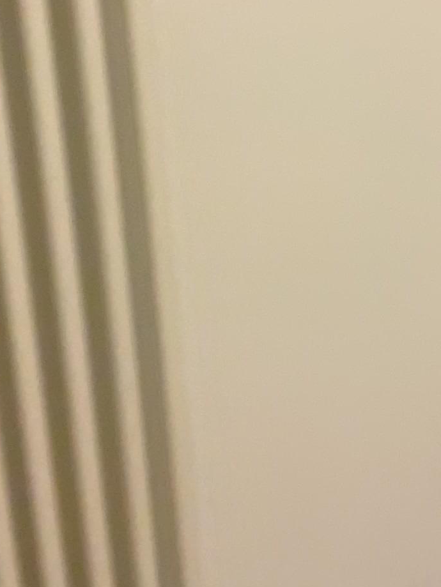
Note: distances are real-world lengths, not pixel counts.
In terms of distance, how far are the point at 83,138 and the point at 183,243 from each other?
0.18 m

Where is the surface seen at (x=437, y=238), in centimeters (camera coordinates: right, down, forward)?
(26, -6, 123)

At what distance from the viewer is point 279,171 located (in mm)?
1149

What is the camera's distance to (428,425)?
1.31 m

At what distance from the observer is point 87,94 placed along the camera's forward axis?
1.00m

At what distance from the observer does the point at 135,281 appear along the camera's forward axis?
43.0 inches

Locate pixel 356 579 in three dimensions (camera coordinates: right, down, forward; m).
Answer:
(0.17, 0.36, 1.35)

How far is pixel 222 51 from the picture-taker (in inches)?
42.8

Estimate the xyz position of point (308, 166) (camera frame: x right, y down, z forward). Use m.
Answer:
(0.10, -0.14, 1.16)

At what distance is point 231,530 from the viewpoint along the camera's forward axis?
128 centimetres

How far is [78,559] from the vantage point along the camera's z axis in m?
1.16

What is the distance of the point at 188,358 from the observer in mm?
1192

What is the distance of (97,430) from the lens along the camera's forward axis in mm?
1162
